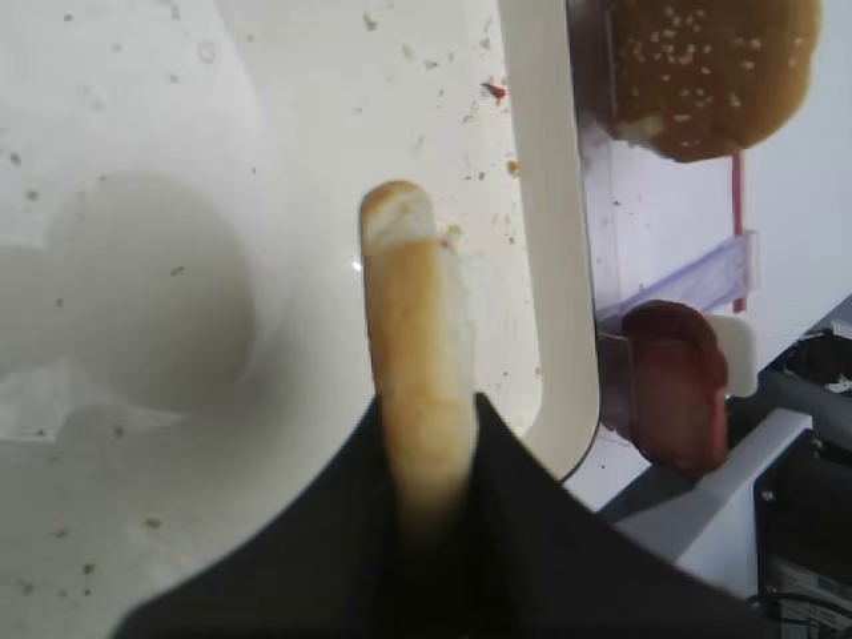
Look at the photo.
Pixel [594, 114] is 2.1cm above the tabletop.
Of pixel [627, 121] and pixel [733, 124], pixel [733, 124] is higher.
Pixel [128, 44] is 0.0cm above the tabletop.
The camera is 17.9cm above the tabletop.
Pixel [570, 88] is 2.3cm above the tabletop.
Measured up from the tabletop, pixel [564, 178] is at 1.9cm.
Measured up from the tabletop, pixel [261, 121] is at 0.0cm.
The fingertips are 9.4cm off the tabletop.
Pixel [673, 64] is 5.6cm above the tabletop.
